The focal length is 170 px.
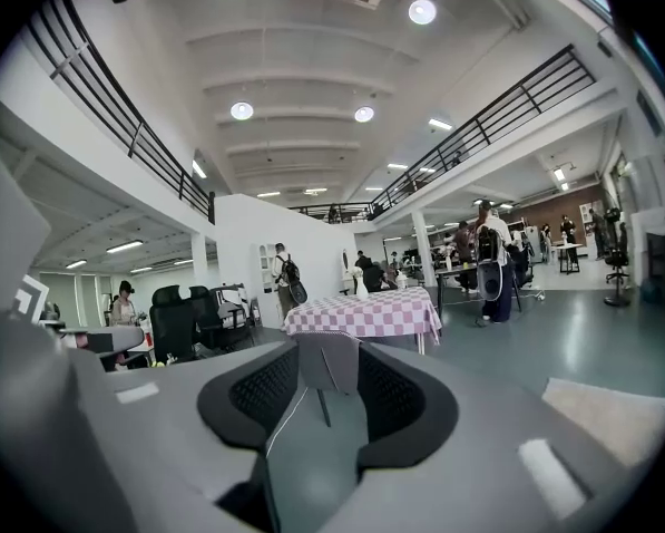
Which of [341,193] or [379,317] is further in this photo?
[341,193]

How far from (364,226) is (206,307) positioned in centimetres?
587.0

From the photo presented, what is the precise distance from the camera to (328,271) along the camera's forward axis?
4.427 meters

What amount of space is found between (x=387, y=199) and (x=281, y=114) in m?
4.711

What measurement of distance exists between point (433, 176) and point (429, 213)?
1461 mm

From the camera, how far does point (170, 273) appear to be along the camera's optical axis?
4.420m

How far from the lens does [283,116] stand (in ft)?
13.671

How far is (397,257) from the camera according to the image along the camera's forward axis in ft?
21.319

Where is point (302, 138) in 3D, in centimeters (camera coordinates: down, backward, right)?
(-469.1, -521.7, -106.9)

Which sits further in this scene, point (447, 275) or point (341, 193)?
point (341, 193)

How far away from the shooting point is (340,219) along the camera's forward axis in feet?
21.176

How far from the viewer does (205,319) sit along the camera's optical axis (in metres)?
1.847

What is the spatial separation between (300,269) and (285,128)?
4883 mm

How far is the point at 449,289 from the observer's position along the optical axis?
13.786ft

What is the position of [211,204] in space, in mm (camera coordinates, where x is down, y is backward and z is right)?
(-1800, -4050, -3524)

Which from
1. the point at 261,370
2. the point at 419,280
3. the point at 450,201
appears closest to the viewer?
the point at 261,370

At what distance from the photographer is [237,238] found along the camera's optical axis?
392.9 cm

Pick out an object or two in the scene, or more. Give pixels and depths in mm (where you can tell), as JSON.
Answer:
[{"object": "chair", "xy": [329, 365], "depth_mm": 726}, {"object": "cable", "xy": [287, 415]}, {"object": "worktop", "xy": [371, 315], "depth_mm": 1176}, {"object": "rug", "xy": [606, 415]}]
